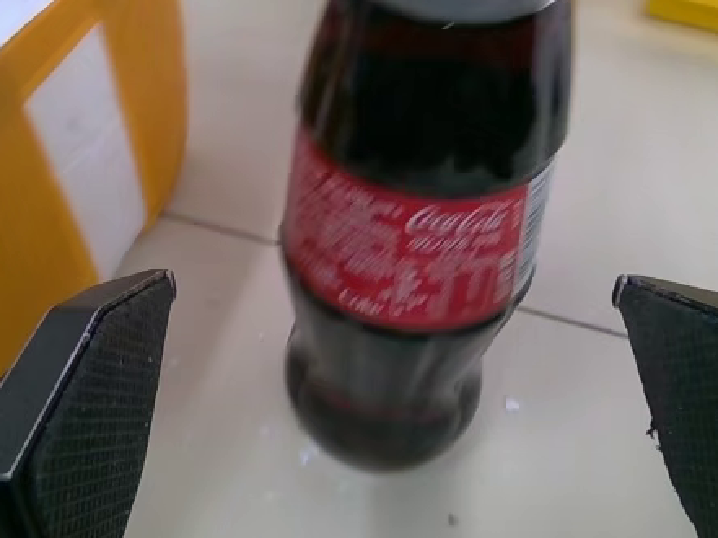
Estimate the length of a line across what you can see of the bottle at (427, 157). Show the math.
Physical size ≈ 4.9 cm
Endpoints: (295, 140), (550, 174)
Apparent size = sqrt((550 - 295)^2 + (174 - 140)^2) = 257 px
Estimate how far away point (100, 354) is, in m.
0.072
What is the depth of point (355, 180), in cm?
11.5
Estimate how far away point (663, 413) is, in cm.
8.7
